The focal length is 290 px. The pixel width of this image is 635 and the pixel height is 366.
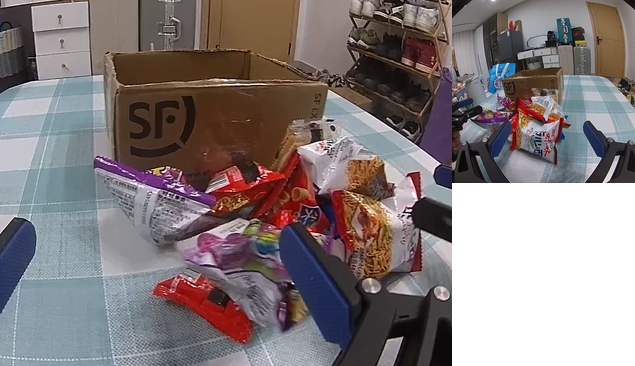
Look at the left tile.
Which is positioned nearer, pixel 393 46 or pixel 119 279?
pixel 119 279

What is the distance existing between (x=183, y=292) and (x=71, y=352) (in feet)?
0.36

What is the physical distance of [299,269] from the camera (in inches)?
4.28

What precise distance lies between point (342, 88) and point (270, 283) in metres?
2.53

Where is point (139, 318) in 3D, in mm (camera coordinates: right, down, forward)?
(-70, 124, 236)

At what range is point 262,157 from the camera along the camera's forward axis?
390 mm

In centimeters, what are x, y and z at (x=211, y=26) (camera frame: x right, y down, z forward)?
(-9.7, -171.6, 290.2)

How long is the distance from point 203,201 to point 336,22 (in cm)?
305.0

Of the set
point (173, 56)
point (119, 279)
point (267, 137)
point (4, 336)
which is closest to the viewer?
point (4, 336)

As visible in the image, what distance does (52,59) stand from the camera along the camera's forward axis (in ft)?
6.97

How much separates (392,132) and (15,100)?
94.6 centimetres

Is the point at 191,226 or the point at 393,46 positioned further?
the point at 393,46

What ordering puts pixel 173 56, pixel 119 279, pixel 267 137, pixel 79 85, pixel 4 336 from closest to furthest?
pixel 4 336
pixel 119 279
pixel 267 137
pixel 173 56
pixel 79 85

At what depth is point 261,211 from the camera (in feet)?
0.95

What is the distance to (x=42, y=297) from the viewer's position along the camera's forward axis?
223 millimetres

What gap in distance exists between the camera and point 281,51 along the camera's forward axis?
3.27 meters

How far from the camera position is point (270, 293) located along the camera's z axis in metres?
0.20

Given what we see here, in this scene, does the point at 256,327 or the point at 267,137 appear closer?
the point at 256,327

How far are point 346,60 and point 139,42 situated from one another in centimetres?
203.2

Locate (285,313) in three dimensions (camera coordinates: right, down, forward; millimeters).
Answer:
(51, 102, 211)

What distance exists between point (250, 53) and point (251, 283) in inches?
16.68

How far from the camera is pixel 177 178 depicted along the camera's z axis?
0.926ft

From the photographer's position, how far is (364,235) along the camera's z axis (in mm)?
246
